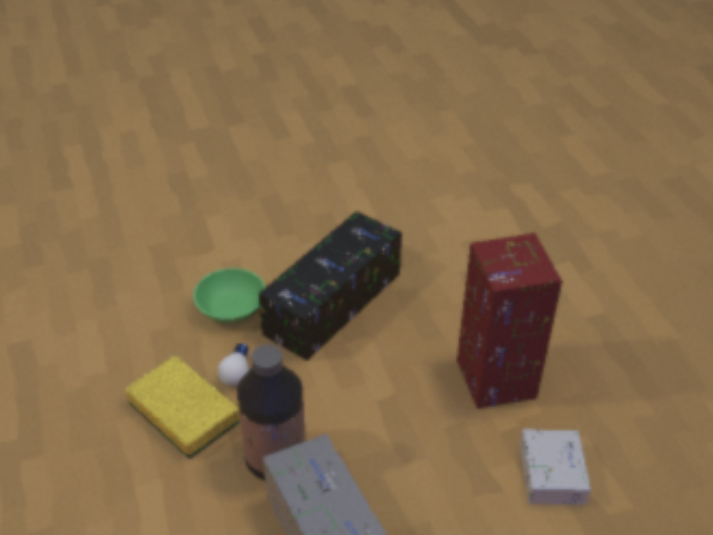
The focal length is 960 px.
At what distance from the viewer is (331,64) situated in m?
1.631

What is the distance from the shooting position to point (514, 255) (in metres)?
0.996

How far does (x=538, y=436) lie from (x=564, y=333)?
0.186 m

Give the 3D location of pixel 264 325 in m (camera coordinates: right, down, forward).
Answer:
(-0.111, 0.070, 1.144)

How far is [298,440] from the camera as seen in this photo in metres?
0.977

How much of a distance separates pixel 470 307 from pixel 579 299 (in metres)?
0.224

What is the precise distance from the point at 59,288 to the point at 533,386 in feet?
2.001

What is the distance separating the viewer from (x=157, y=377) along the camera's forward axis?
42.27 inches

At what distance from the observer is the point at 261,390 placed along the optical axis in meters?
0.922

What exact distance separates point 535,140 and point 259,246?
45.9cm

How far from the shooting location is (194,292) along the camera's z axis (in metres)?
1.178

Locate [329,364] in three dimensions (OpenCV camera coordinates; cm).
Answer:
(-3.2, 11.5, 112.8)

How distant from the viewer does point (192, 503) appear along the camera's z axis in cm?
98.0

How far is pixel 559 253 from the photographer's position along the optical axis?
127.5 cm
